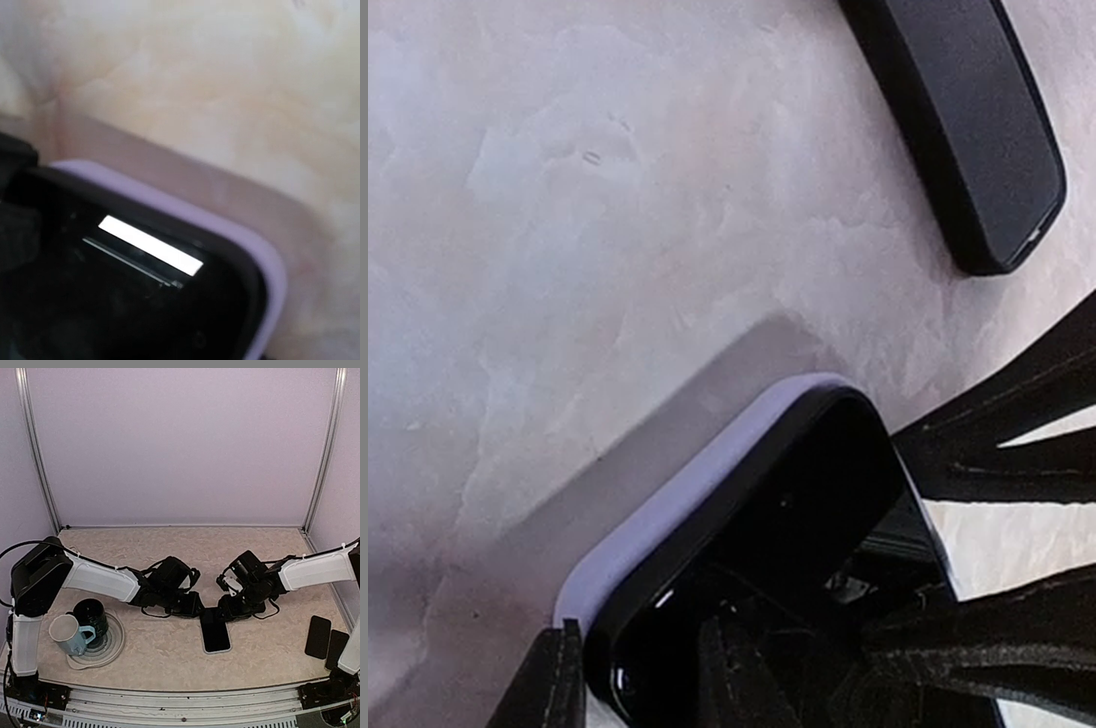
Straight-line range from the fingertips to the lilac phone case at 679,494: 3 cm.
